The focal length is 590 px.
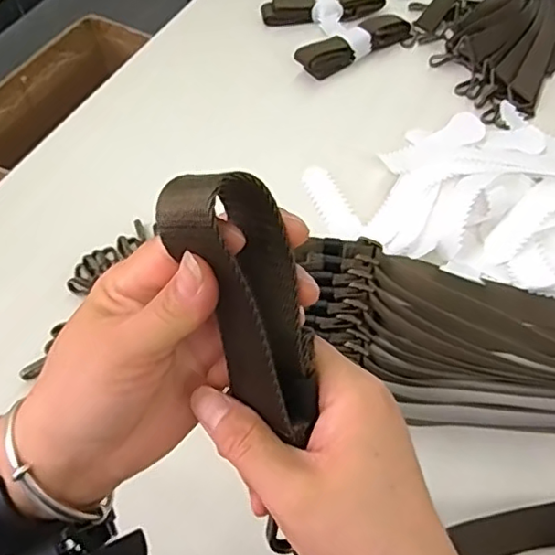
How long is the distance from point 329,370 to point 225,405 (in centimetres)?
4.5

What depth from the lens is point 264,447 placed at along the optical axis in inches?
9.08

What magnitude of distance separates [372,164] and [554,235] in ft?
0.798

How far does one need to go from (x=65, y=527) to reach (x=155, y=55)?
777 mm

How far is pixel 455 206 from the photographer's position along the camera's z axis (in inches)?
27.14

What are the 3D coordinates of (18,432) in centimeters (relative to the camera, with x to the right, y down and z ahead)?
(-10.8, 6.4, 25.1)

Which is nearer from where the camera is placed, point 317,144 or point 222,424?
point 222,424

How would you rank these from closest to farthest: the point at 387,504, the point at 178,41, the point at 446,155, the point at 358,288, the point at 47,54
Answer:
1. the point at 387,504
2. the point at 358,288
3. the point at 446,155
4. the point at 178,41
5. the point at 47,54

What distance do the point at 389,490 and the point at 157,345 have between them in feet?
0.335

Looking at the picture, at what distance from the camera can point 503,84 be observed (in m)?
0.829

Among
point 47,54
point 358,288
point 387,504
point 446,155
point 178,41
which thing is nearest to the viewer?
point 387,504

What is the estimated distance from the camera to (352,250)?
0.629 meters

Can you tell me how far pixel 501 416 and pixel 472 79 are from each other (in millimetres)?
517

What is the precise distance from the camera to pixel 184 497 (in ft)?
1.742

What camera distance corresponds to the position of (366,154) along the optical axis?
31.25 inches

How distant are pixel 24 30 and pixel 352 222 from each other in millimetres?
2113

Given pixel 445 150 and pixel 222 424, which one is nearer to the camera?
pixel 222 424

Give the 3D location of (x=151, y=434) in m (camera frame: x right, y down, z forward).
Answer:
(-0.054, 0.068, 0.259)

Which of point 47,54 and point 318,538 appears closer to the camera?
point 318,538

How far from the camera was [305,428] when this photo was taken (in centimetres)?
24.0

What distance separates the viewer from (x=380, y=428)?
230 mm

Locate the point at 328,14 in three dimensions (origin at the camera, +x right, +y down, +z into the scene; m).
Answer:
(0.083, -0.425, 0.936)

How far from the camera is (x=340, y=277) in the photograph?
0.620 metres
